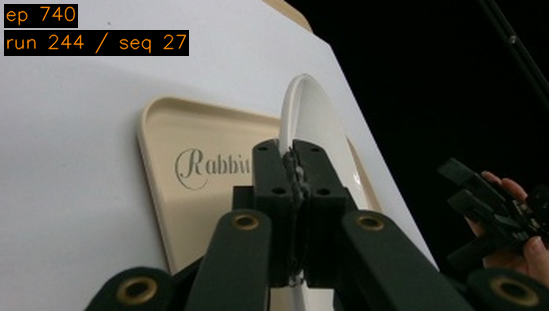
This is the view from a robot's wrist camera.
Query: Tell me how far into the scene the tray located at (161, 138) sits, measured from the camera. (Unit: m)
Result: 0.233
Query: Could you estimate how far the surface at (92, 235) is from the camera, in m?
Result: 0.170
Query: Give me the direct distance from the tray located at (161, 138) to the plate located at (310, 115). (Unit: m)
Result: 0.104
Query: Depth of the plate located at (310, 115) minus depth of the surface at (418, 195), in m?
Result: -1.081
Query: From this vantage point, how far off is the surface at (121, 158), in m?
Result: 0.202
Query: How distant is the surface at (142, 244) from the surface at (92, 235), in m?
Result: 0.029
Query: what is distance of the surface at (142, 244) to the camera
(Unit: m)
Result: 0.191
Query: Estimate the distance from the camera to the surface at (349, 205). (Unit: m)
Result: 0.086
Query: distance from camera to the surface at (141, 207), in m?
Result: 0.200
